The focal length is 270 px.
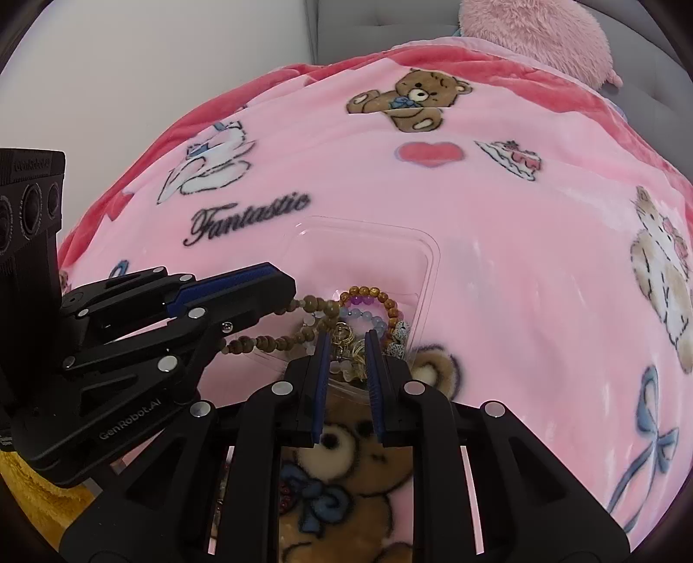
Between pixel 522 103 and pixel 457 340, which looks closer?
pixel 457 340

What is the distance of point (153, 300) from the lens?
0.107 meters

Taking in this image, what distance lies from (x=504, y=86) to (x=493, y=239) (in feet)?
1.211

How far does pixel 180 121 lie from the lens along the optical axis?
0.492m

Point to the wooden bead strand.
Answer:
(249, 342)

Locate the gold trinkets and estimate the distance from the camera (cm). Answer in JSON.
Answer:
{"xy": [347, 342], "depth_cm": 17.4}

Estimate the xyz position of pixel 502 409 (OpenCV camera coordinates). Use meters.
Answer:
(0.047, 0.041, 0.062)

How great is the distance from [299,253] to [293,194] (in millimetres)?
84

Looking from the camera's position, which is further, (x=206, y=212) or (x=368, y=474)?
(x=206, y=212)

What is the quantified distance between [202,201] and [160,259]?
0.095 meters

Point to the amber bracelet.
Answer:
[373, 292]

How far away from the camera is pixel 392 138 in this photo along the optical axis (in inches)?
12.71

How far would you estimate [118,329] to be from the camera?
94 millimetres

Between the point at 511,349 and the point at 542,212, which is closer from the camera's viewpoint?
the point at 511,349

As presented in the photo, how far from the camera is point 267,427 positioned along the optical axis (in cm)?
6.1

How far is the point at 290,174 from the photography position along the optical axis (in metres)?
0.309

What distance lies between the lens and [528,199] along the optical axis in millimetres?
225

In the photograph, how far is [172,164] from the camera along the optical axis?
423 mm

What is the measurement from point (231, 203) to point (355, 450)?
0.291 m

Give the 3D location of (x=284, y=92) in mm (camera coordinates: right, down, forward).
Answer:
(-145, -442, 527)
